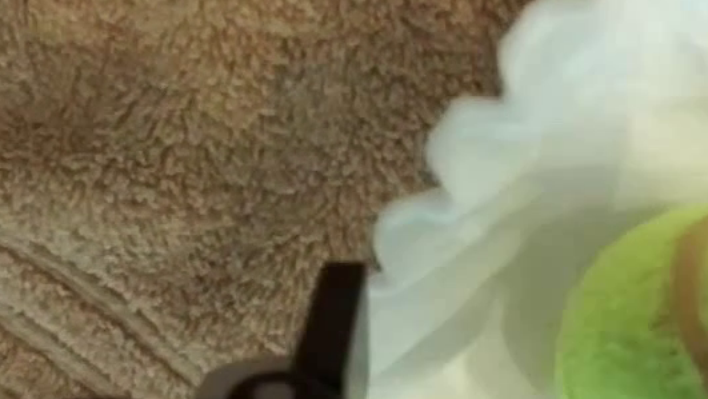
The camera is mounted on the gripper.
i need the depth for pixel (28, 215)
Report lengths in inches.
9.0 inches
Can you tell how far pixel (222, 82) is from the camera in inches?
8.4 inches
What's the length of the vector from pixel (660, 174) to pixel (28, 215) in inches?
5.5 inches
I'm wondering how far pixel (14, 187) is from pixel (334, 68). Report lengths in inches.
3.1 inches
So is pixel (334, 68) further from the camera than 5 inches, would you say?
yep
Check whether the distance from the camera to pixel (660, 174) is below 4.3 inches.
nope
Estimate depth: pixel (14, 187). Report lengths in inches.
8.9 inches
